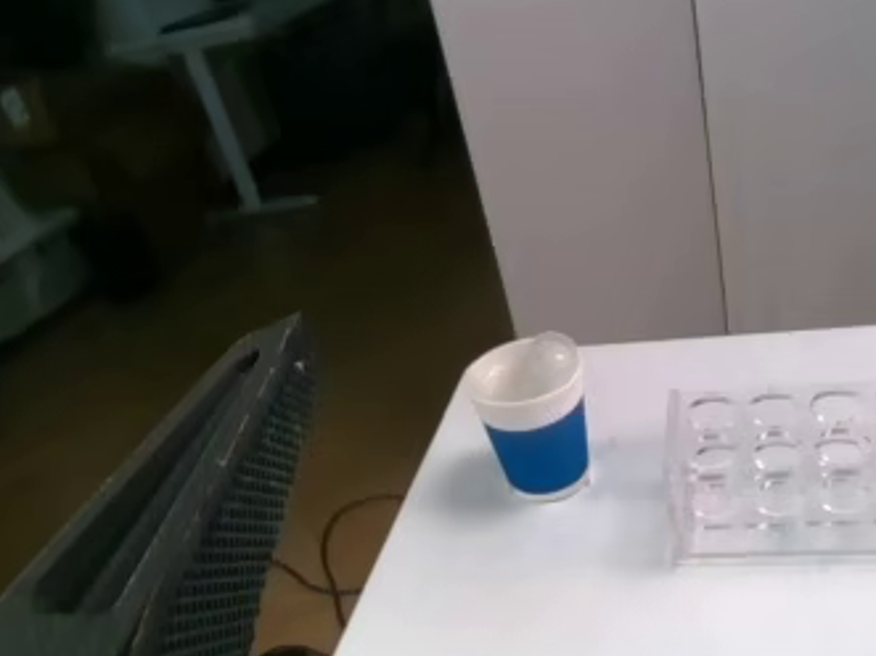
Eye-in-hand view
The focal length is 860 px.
* **the blue-and-white paper cup located at x=527, y=374 real width:** 0.064 m.
* **length of the blue-and-white paper cup located at x=527, y=374:** 0.108 m.
